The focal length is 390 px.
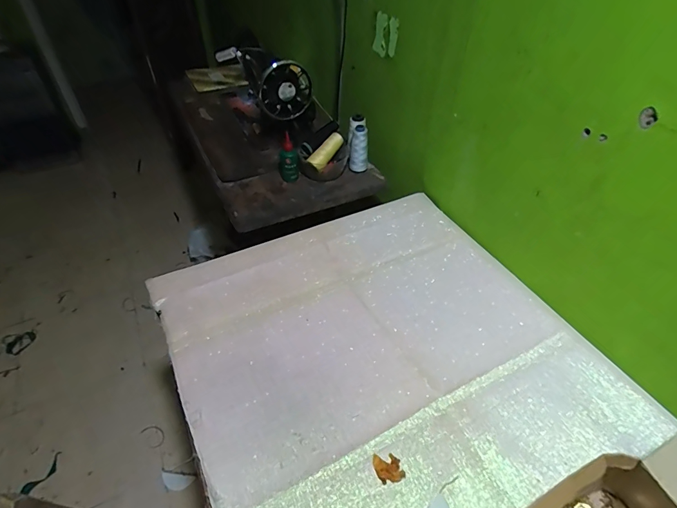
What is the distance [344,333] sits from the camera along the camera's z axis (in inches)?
25.52

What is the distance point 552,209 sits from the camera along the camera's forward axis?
0.624 meters

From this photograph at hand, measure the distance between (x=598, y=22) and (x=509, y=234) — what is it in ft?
1.121

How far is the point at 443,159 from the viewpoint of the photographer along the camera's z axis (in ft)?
2.633

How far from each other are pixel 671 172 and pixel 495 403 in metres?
0.365

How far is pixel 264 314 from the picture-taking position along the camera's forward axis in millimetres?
676

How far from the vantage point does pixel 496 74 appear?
0.625 meters

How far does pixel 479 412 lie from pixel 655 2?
1.751 ft

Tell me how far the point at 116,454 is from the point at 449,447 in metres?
1.107

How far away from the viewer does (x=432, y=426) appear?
53.9 cm

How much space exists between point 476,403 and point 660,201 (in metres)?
0.348

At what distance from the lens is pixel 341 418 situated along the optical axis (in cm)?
54.6

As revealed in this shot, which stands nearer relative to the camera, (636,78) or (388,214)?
(636,78)

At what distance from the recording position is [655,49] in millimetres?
441

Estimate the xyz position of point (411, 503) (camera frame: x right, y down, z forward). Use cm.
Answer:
(8.9, 30.1, 47.5)

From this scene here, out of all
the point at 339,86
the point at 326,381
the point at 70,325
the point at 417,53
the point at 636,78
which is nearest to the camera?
the point at 636,78

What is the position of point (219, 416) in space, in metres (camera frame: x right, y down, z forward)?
(-0.166, 0.227, 0.550)

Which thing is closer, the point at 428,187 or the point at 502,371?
the point at 502,371

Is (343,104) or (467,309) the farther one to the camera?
(343,104)

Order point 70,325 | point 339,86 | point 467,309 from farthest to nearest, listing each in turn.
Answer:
point 70,325, point 339,86, point 467,309

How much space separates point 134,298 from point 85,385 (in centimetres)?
35.7

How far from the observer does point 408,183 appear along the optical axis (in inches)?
35.72

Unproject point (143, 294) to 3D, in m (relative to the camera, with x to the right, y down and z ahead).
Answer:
(-0.780, 0.164, 1.577)
